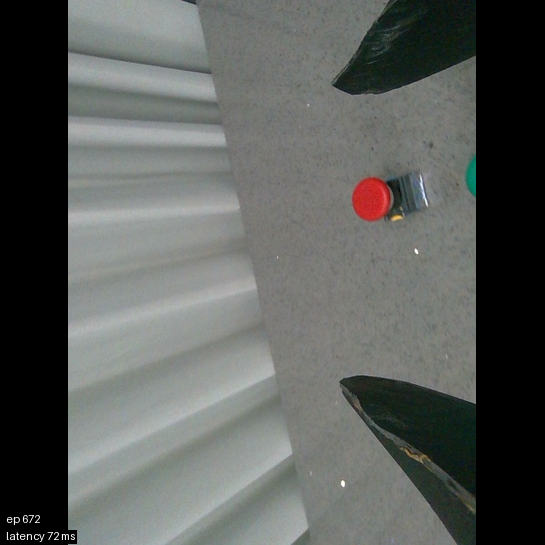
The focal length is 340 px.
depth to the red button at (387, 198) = 28 cm
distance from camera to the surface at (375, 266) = 39 cm
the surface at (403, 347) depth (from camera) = 39 cm
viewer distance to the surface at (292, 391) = 58 cm
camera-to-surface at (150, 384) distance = 50 cm
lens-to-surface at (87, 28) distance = 47 cm
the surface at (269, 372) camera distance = 61 cm
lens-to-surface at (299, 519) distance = 62 cm
